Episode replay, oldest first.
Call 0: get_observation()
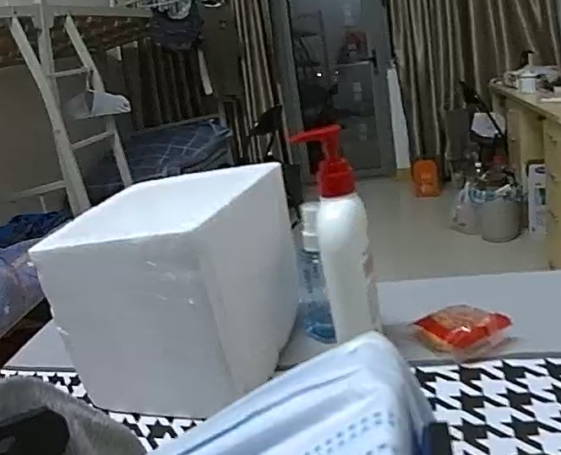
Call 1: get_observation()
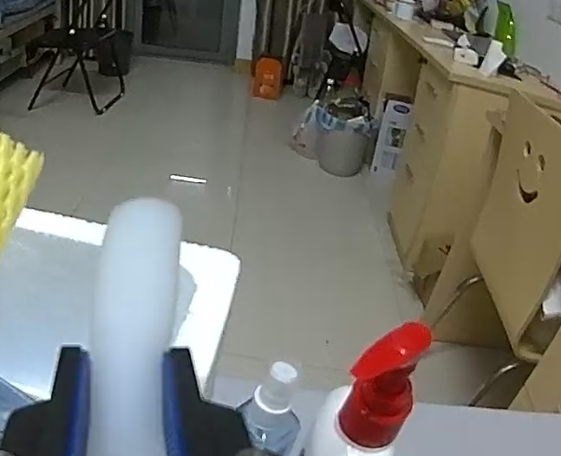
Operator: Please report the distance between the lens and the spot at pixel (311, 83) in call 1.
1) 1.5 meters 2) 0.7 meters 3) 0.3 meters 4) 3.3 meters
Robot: 4)
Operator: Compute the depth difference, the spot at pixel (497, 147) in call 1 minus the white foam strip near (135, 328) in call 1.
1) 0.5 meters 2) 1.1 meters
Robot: 2)
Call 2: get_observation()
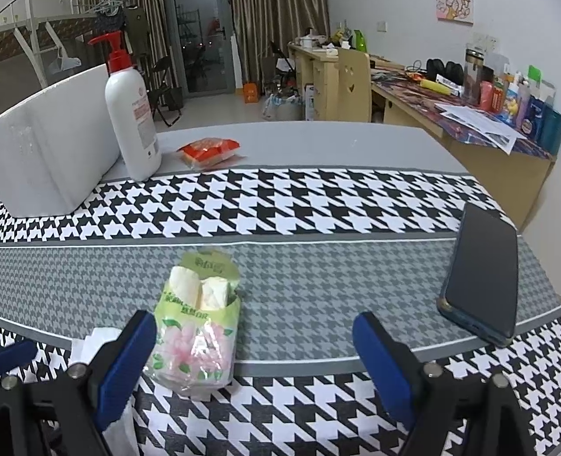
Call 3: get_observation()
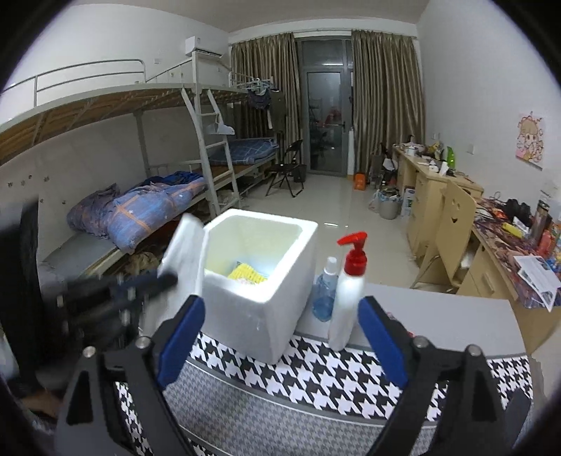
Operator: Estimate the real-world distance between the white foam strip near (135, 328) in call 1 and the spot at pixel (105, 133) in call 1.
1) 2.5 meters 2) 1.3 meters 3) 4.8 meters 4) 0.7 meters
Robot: 1)
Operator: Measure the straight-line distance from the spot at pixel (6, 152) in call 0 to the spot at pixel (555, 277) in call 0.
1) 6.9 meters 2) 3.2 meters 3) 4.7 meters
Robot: 2)
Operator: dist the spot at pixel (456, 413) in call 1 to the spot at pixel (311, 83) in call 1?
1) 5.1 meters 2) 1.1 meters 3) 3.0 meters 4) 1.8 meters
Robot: 3)
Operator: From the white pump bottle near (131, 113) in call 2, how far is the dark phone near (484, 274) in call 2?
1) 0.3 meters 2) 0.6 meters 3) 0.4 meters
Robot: 3)
